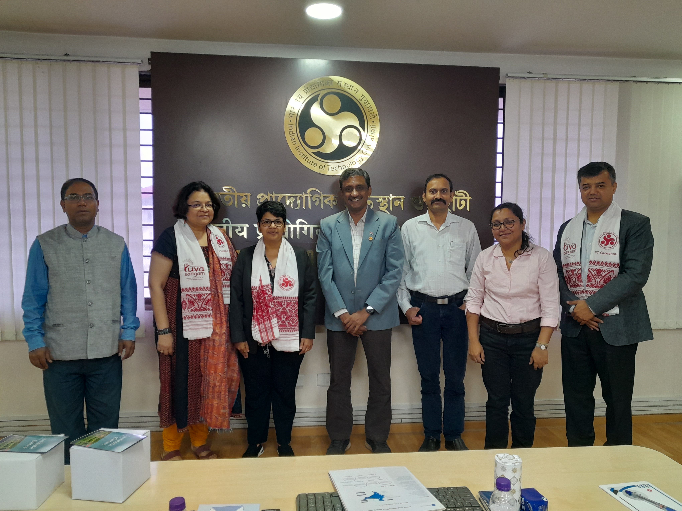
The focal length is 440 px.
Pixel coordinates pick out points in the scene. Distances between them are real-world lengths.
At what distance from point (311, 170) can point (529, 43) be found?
1789mm

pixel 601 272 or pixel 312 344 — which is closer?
pixel 601 272

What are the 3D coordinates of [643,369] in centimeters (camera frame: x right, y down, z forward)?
(245, 92, 354)

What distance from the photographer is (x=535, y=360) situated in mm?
2428

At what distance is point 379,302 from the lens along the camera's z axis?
2744 millimetres

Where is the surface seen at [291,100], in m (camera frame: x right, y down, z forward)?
(-0.34, -1.09, 3.06)

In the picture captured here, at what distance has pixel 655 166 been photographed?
11.1ft

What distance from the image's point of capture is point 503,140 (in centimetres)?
327

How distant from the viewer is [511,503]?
1.10 m

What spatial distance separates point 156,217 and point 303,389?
1615mm

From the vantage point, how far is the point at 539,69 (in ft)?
10.9

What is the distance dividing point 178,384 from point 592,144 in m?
3.37

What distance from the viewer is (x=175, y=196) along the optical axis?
3.01m

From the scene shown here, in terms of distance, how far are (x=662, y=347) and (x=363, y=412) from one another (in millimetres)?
2485

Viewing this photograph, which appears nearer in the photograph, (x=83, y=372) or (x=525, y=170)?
(x=83, y=372)

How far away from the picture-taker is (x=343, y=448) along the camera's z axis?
2822 mm

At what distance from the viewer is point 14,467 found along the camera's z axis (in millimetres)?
1151

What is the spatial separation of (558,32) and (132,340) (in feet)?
10.8

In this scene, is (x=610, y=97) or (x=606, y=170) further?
(x=610, y=97)

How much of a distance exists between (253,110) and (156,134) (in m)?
0.68

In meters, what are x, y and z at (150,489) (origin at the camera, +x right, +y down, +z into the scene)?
(-0.55, 0.68, 1.26)
